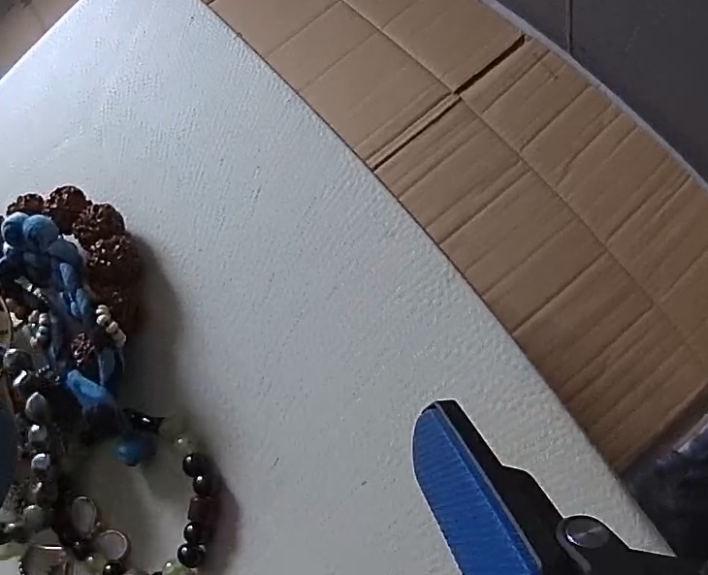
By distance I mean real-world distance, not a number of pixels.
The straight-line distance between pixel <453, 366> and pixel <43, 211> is 16 cm.
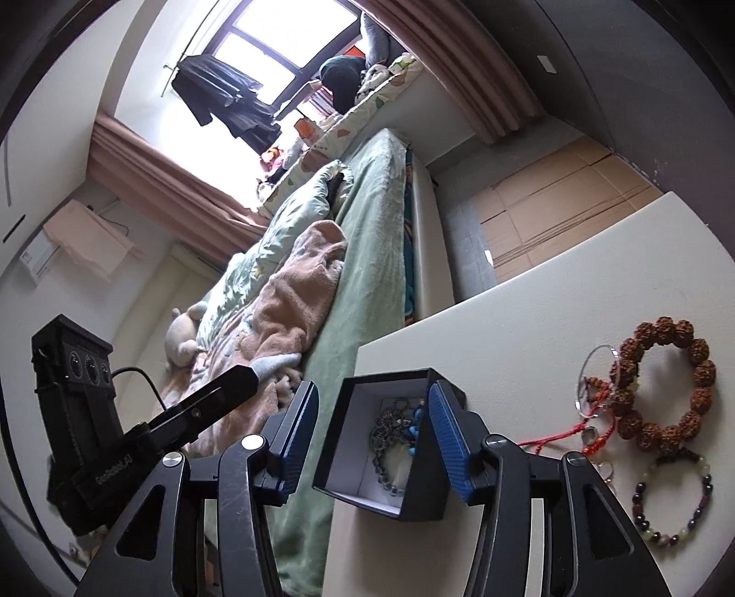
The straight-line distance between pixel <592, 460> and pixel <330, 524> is 26 cm.
